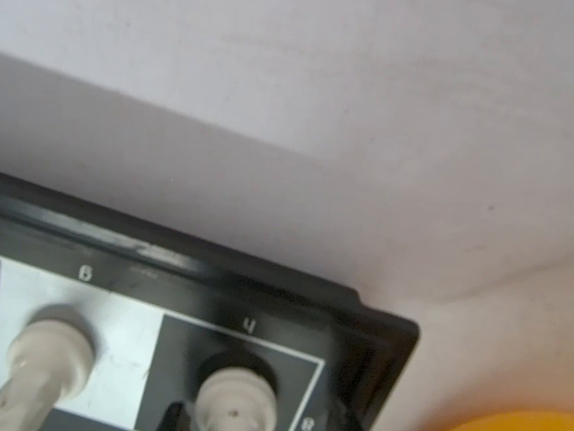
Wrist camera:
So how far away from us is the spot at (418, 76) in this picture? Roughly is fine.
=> About 9 cm.
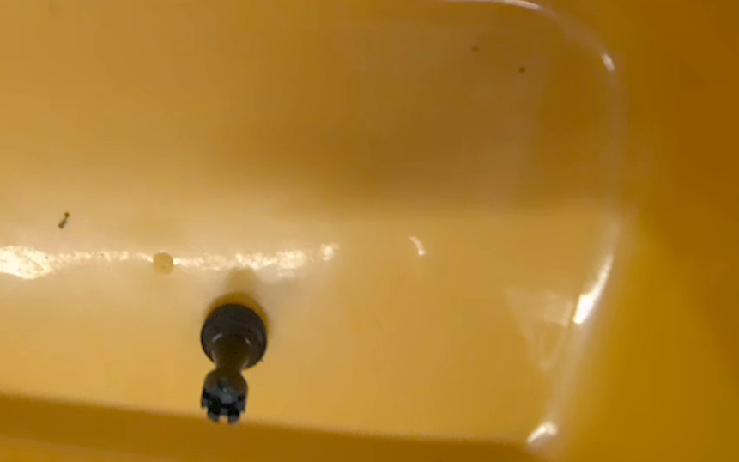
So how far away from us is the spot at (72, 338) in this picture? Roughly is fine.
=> About 15 cm.
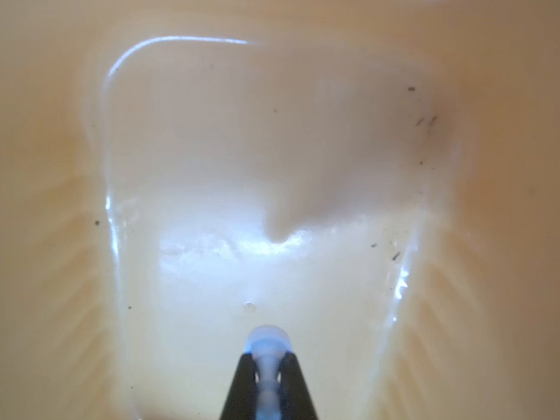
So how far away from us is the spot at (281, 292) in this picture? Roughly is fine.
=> About 14 cm.
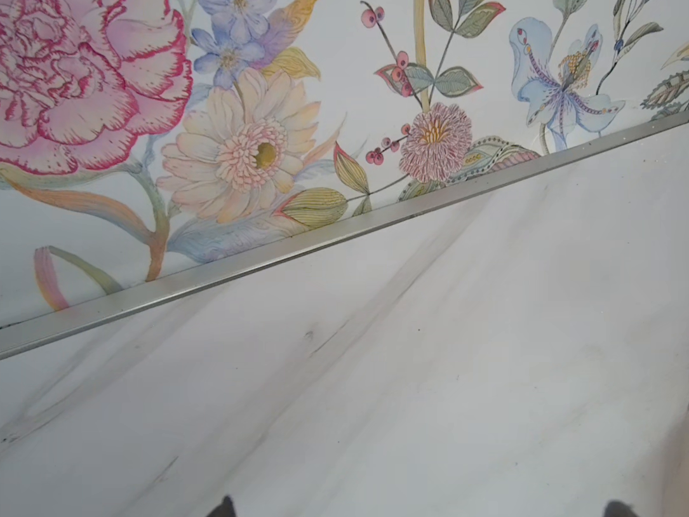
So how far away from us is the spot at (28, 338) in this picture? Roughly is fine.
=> About 38 cm.
